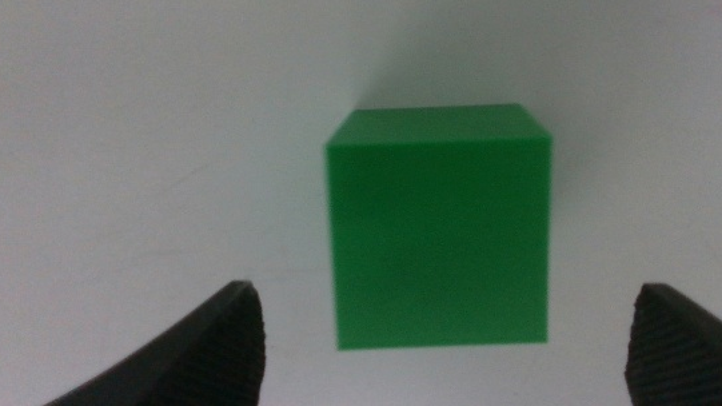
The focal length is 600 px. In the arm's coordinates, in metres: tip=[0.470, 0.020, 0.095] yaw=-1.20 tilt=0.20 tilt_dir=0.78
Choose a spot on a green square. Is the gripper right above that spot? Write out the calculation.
Green square: pixel (437, 170)
Spot straight below the gripper: (451, 280)
Offset right in the image ≈ -0.003 m
Offset up in the image ≈ 0.027 m
Image right, in the arm's axes = (cos(yaw), sin(yaw)) = (cos(-1.20), sin(-1.20)) = (0.362, -0.932)
Image up, in the arm's axes = (-sin(yaw), cos(yaw)) = (0.932, 0.362)
Move = offset right · image right + offset up · image up = -0.003 · (0.362, -0.932) + 0.027 · (0.932, 0.362) = (0.024, 0.013) m
Goal = tip + move = (0.470, 0.020) + (0.024, 0.013) = (0.494, 0.033) m
Length of the move = √(0.024² + 0.013²) = 0.027 m
Lined up (within 0.02 m)? 0.027 ≥ 0.02, so no
